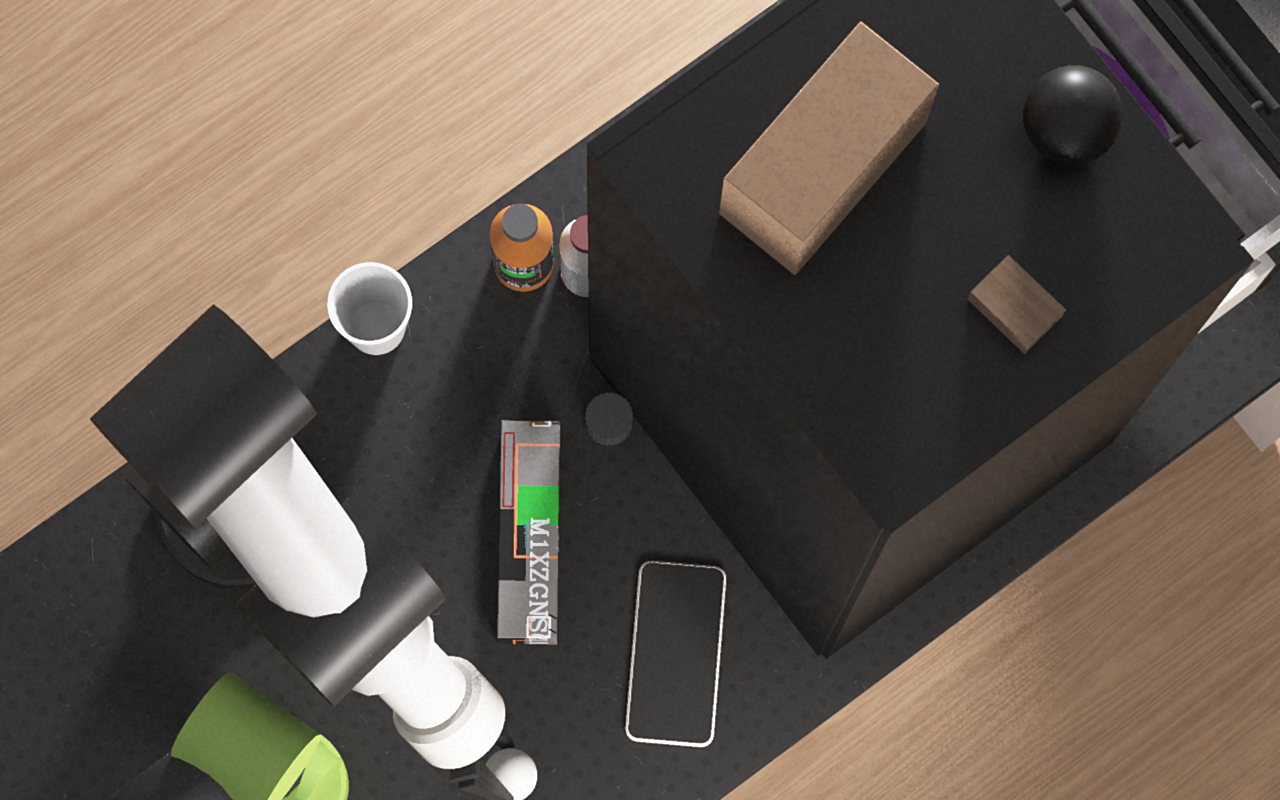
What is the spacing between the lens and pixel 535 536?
281.7 centimetres

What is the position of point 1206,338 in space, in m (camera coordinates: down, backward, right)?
(-0.054, -2.899, 0.493)

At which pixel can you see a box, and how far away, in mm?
[528, 532], 2817 mm

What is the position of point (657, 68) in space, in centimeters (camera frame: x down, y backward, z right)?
(-38.2, -383.7, 2.0)

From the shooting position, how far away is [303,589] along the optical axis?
238.1cm

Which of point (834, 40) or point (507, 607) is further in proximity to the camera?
point (507, 607)

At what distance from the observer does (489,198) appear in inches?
149.72

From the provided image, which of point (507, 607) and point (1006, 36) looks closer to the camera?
point (1006, 36)

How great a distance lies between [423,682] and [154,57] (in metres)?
1.51

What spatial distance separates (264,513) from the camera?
231.4 cm

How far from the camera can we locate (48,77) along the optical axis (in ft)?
12.55

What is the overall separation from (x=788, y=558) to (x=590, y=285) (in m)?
0.27

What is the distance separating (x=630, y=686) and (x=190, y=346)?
69.6 cm

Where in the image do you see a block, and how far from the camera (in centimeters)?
(1016, 304), 222.2 centimeters

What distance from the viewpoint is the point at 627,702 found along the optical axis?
2.83 m

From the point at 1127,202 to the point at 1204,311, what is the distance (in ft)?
0.41

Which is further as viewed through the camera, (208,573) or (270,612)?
(208,573)

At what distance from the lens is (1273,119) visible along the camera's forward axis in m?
2.94

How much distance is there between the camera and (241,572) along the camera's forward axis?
2810mm
